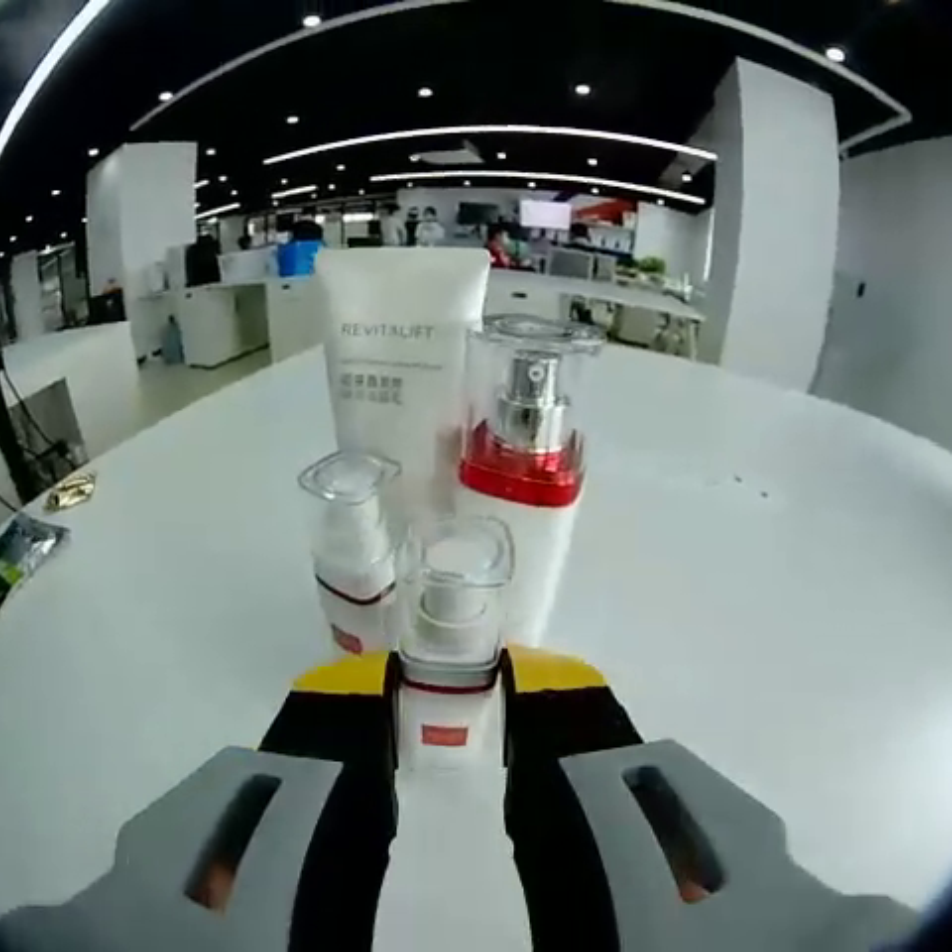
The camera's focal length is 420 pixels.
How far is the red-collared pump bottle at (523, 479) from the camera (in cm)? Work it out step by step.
Actual size ~ 3.5 cm
Edge pixels: (461, 471), (581, 487)
Apparent size = sqrt((581 - 461)**2 + (487 - 471)**2) = 121 px
Depth = focal length * actual size / apparent size = 420 * 3.5 / 121 = 12.1 cm
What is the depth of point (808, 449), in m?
0.440
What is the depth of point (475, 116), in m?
3.550
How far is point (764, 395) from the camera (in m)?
0.634
